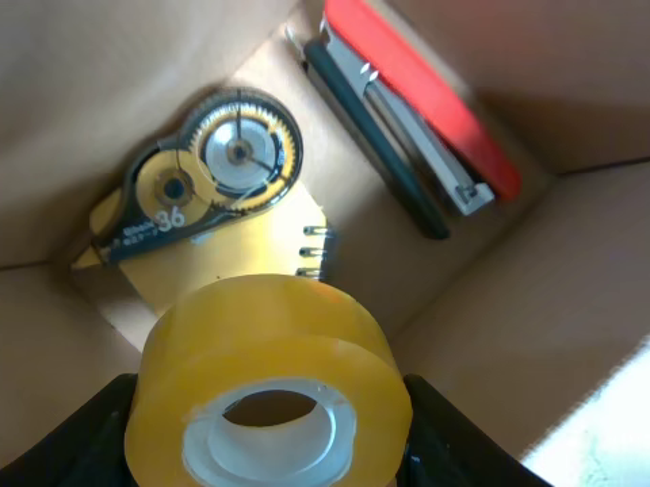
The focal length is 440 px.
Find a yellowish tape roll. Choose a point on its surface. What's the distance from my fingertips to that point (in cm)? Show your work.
Where the fingertips would meet: pixel (261, 399), depth ≈ 9.5 cm
Yellowish tape roll: pixel (267, 332), depth ≈ 7.0 cm
Ahead = object depth − fingertip depth = 7.0 − 9.5 = -2.5 cm
Right of the fingertips ≈ 0.1 cm
Down from the fingertips ≈ -2.0 cm
Distance = √(ahead² + right² + down²) = √((-2.5)² + 0.1² + (-2.0)²) = 3.2 cm
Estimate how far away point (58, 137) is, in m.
0.13
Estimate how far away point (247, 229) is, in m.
0.17
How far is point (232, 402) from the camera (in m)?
0.07
